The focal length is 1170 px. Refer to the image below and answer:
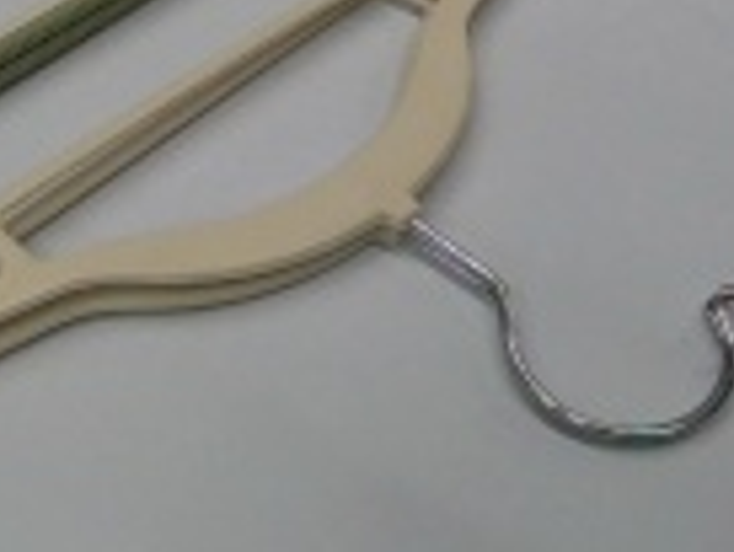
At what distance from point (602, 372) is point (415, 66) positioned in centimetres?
10.5

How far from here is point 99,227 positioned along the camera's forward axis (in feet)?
0.936

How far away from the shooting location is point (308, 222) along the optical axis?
0.910 ft

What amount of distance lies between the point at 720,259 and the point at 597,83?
6.5 centimetres

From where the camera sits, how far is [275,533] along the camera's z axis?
231mm

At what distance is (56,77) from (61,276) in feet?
0.288

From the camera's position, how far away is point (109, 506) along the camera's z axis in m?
0.234

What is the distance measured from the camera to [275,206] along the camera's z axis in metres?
0.281

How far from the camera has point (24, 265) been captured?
10.54 inches

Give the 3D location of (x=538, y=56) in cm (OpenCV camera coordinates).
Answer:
(4.6, -6.1, 32.6)

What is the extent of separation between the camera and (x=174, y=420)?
248mm

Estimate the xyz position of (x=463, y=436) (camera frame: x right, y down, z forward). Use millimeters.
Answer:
(19, 32, 245)

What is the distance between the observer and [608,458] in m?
0.242

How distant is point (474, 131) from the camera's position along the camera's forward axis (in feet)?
1.002

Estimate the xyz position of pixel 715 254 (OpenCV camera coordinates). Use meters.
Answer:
(0.078, -0.006, 0.277)

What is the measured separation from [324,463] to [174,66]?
0.137 m

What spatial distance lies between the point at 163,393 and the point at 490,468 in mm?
70

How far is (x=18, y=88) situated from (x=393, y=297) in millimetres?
130
